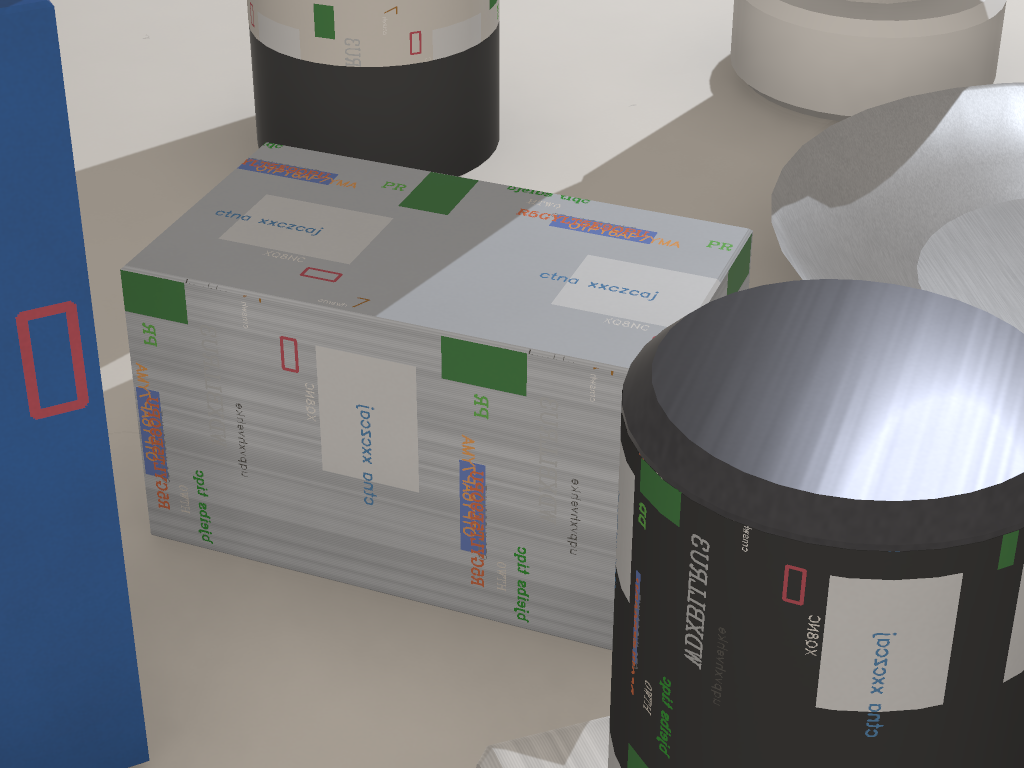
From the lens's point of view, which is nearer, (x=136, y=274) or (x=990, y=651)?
(x=990, y=651)

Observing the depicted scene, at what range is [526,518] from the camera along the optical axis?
1.342ft

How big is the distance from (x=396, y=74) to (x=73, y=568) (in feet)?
0.839

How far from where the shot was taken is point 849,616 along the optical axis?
0.857 feet

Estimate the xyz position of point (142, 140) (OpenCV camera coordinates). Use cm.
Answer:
(-11.6, -7.6, 62.8)

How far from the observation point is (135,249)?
568 millimetres

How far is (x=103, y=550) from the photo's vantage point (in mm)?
361

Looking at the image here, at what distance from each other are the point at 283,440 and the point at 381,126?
0.187 m

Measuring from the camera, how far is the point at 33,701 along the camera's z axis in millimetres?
370

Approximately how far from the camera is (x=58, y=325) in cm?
33.4

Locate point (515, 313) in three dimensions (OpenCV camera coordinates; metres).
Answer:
(0.001, -0.014, 0.399)

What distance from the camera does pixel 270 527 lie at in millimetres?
437

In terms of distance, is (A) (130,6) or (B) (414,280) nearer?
(B) (414,280)

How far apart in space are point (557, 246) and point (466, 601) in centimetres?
7.8

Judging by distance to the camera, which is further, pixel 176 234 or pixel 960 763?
pixel 176 234

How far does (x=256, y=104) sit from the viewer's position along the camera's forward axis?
0.613 m

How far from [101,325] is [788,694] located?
30.5 centimetres

